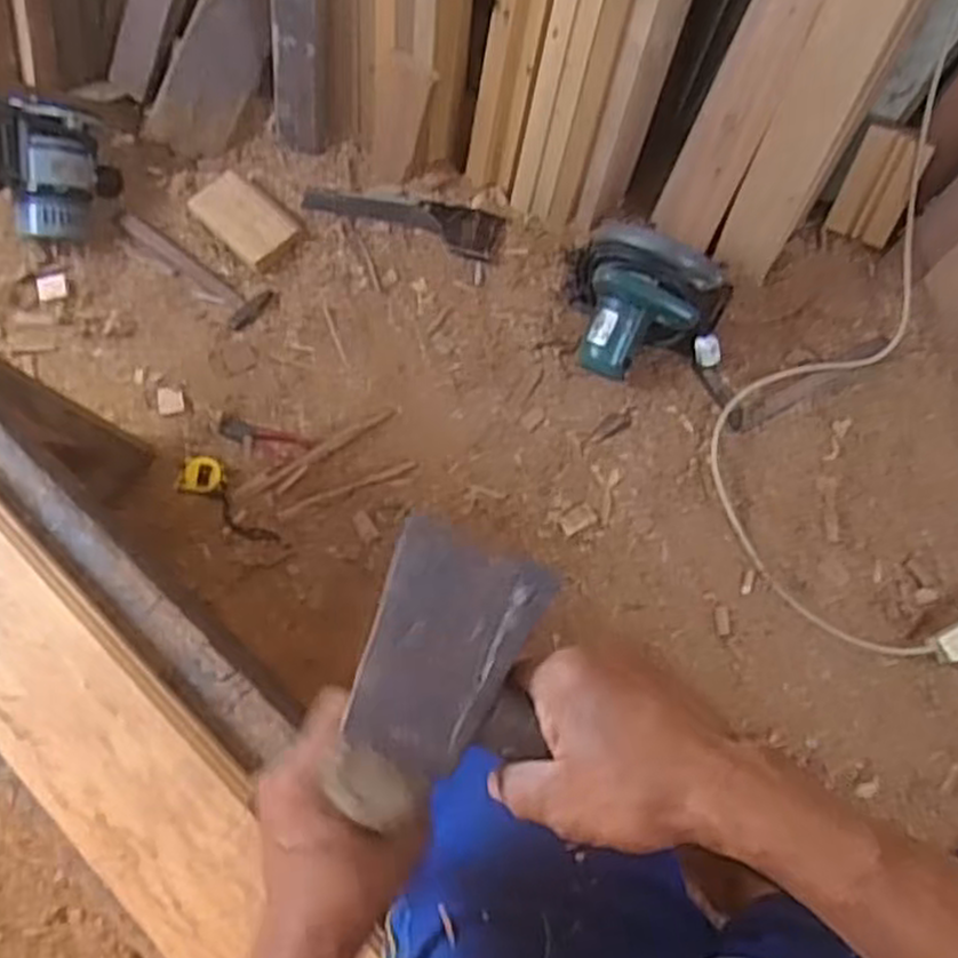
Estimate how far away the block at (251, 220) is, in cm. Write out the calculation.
Edges: (207, 184), (285, 255)
Physical span: about 17.4 cm
Span in pixels = sqrt((285 - 207)^2 + (255 - 184)^2) = 105 px
Focal length: about 890 px
Distance from the camera = focal length * physical span / span in pixels = 890 * 17.4 / 105 = 147.5 cm
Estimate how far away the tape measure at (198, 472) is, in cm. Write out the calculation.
Edges: (177, 480), (227, 480)
Physical span: about 7.5 cm
Span in pixels = 227 - 177 = 50 px
Distance from the camera = focal length * physical span / span in pixels = 890 * 7.5 / 50 = 133.5 cm
